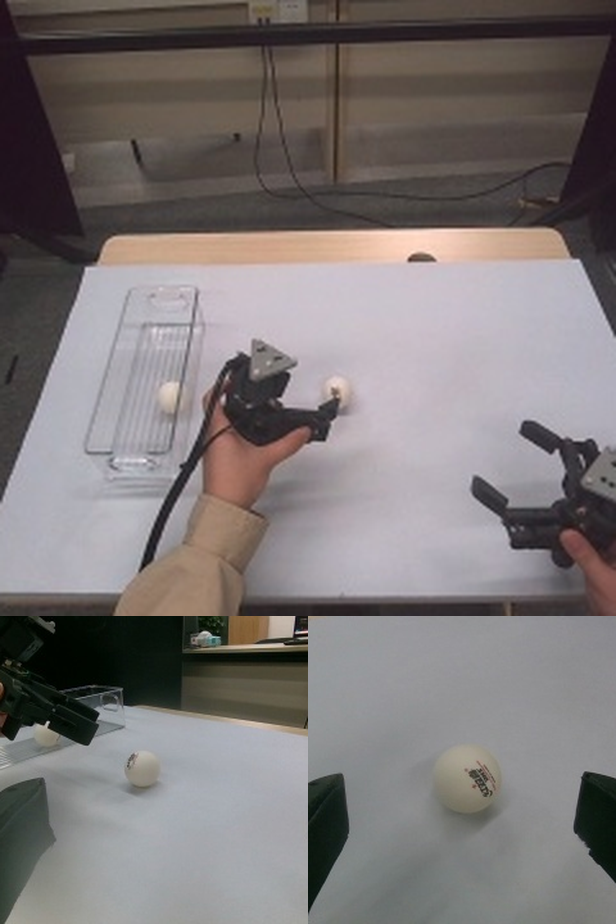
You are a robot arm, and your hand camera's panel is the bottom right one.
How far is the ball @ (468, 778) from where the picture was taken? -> 14.5 centimeters
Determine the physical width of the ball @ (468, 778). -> 3.7 centimeters
